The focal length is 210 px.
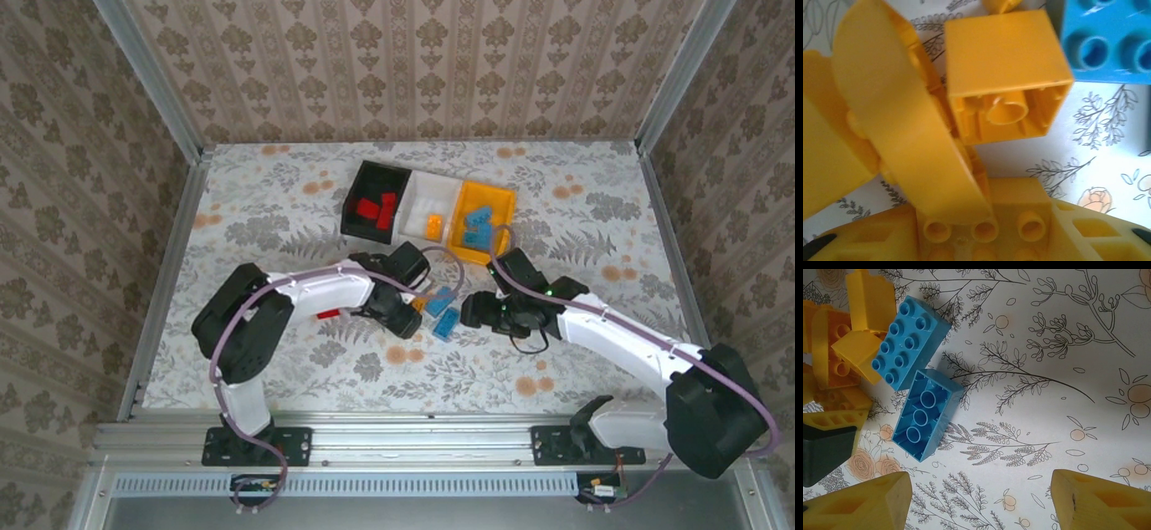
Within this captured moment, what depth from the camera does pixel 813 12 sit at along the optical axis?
0.07m

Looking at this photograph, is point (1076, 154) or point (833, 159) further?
point (1076, 154)

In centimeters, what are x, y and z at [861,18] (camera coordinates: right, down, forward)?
(-2.6, -2.5, 4.6)

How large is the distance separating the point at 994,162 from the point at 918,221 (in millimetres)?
37

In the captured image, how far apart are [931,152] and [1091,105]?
6.7 cm

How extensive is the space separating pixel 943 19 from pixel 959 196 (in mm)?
61

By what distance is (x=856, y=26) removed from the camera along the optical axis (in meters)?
0.05

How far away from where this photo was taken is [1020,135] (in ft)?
0.26

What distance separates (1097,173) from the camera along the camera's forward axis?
0.09m

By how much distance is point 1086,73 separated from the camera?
6.3 centimetres

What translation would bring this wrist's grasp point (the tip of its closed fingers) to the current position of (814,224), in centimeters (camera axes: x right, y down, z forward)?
(-7.6, 0.8, 0.1)

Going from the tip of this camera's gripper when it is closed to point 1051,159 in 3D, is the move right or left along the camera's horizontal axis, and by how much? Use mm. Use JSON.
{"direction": "right", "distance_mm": 29}

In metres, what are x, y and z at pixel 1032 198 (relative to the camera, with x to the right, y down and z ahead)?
(0.019, 0.024, 0.076)

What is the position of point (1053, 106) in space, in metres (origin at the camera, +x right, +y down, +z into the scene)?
(0.022, -0.007, 0.063)

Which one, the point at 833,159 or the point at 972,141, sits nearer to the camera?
the point at 833,159

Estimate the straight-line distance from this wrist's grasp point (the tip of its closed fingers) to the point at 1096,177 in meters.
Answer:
0.05

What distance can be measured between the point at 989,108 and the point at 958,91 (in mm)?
15

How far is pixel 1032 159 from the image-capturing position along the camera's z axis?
0.296 ft

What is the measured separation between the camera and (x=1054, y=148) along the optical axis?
0.09 meters

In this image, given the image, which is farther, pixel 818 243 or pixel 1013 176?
pixel 1013 176

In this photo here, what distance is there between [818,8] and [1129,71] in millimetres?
104

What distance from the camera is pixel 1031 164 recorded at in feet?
0.30

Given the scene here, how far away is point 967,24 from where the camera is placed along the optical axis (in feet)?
0.20
